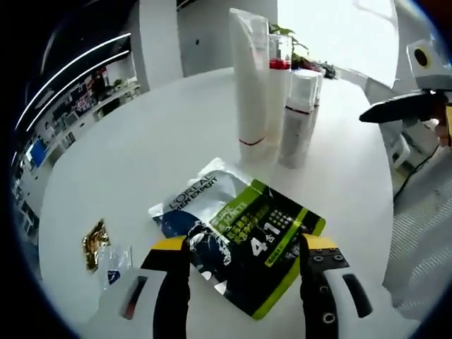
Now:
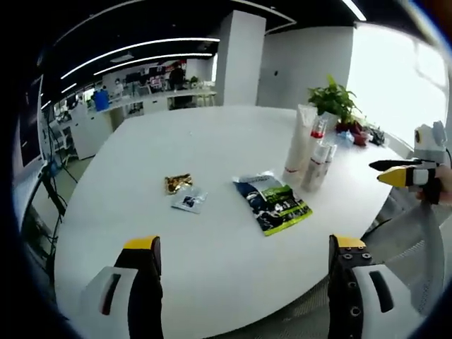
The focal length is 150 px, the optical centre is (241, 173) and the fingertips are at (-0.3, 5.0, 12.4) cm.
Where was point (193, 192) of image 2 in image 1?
[112, 260]
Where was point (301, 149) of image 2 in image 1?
[259, 96]
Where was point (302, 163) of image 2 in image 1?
[269, 122]
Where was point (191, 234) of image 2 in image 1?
out of view
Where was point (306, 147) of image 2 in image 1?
[266, 91]
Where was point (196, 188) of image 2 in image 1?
[115, 250]
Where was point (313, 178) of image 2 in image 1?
[301, 142]
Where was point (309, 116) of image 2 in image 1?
[258, 31]
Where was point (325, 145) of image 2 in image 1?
[307, 76]
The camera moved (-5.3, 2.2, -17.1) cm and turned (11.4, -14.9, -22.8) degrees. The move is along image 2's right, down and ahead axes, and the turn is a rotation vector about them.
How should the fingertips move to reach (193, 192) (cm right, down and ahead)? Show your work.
Match in image 1: (112, 260)
Lens distortion: too large to triangulate
Depth ≈ 30.1 cm
Right of the camera ≈ -10.0 cm
Down from the camera ≈ 3.9 cm
From the fingertips = (right, down, depth) - fingertips = (-10.0, 3.9, 30.1) - (-0.3, 5.0, 12.4) = (-9.7, -1.1, 17.7) cm
Between the fingers? no
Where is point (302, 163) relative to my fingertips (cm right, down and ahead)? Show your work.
Match in image 1: (269, 122)
Lens distortion: too large to triangulate
Depth ≈ 33.6 cm
Right of the camera ≈ 14.7 cm
Down from the camera ≈ -2.5 cm
From the fingertips = (right, down, depth) - fingertips = (14.7, -2.5, 33.6) - (-0.3, 5.0, 12.4) = (15.0, -7.5, 21.2) cm
Between the fingers? no
